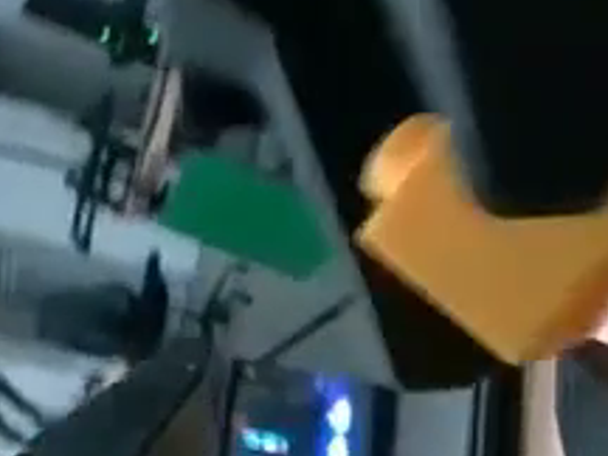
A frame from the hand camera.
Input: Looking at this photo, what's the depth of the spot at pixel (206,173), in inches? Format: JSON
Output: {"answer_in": 135.2}
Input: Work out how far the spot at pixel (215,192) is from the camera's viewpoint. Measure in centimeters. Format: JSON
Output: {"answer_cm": 348.9}
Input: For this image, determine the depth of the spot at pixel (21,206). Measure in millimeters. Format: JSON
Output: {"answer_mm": 3886}
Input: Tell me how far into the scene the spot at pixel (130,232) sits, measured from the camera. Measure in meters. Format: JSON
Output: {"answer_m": 4.003}
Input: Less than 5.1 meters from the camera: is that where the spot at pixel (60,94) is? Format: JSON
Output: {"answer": true}
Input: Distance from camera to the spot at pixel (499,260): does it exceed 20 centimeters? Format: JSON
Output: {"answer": false}
